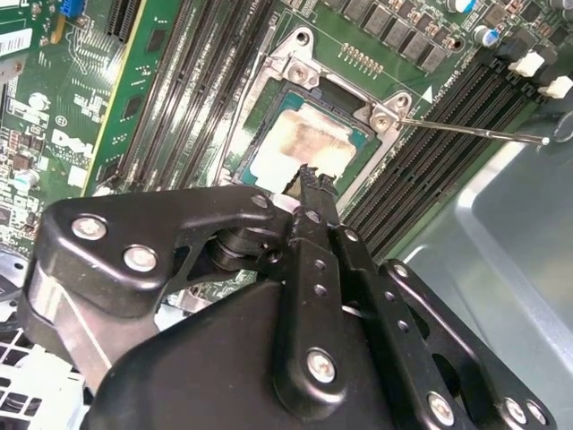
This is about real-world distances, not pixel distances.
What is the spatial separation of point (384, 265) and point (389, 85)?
9.1 centimetres

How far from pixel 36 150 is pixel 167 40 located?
90 mm

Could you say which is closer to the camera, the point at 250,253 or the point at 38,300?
the point at 38,300

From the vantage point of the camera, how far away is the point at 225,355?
6.2 centimetres

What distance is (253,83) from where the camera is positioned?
0.161 meters

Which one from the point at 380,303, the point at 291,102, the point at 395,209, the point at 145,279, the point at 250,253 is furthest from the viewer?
the point at 395,209

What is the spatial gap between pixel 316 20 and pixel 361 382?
0.138m

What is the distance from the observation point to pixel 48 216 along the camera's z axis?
6.6 cm

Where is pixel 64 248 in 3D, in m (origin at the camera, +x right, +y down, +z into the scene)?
(-0.039, 0.006, 0.062)

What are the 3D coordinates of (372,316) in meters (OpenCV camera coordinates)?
(0.021, 0.025, 0.087)

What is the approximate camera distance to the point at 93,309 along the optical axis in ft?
0.212

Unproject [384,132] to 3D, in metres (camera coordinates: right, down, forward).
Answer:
(0.048, -0.039, 0.173)

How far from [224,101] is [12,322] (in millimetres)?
221

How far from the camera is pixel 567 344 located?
128mm

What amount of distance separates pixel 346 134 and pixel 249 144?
48 millimetres

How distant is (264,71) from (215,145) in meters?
0.044

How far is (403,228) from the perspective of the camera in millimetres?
211

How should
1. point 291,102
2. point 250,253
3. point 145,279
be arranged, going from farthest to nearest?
1. point 291,102
2. point 250,253
3. point 145,279

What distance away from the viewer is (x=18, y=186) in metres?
0.178

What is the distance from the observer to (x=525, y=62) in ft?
0.478

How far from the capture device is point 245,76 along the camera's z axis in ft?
0.523

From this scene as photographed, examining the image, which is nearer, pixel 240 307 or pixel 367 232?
pixel 240 307
